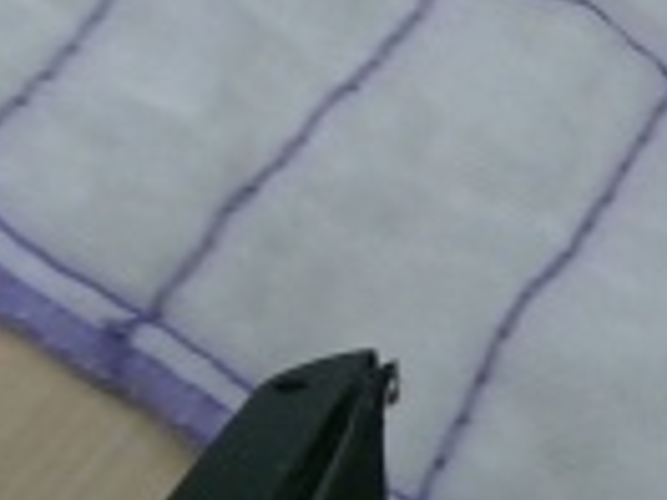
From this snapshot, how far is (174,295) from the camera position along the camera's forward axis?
15.7cm

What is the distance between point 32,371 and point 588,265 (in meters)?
0.074

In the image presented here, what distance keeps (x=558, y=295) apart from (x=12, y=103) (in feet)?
0.297

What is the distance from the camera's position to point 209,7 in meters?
0.191

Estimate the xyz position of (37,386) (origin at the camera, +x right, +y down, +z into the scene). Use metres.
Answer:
(-0.037, 0.018, 0.152)

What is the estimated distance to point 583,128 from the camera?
0.163 m

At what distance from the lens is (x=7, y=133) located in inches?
7.11

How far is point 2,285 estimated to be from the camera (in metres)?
0.163

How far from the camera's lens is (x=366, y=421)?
0.300 feet

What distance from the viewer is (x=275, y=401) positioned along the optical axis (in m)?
0.091

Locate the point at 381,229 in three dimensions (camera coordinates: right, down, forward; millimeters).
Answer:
(7, -3, 158)

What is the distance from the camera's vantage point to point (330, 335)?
149 millimetres

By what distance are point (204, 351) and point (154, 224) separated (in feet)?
0.077

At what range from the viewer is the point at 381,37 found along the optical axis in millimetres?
181

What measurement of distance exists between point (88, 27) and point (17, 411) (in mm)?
70

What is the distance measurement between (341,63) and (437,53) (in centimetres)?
1.5

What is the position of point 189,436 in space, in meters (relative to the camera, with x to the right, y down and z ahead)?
(-0.017, 0.024, 0.143)

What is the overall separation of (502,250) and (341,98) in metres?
0.039
